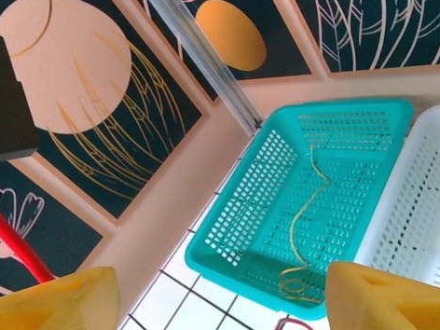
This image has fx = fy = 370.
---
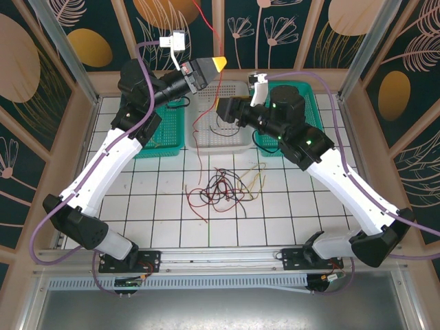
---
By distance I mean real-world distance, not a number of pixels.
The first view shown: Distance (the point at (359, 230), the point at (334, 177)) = 0.22 m
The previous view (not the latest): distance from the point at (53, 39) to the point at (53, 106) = 0.12 m
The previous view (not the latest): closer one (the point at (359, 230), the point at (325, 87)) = the point at (359, 230)
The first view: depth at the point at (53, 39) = 0.64 m
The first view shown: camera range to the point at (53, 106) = 0.66 m
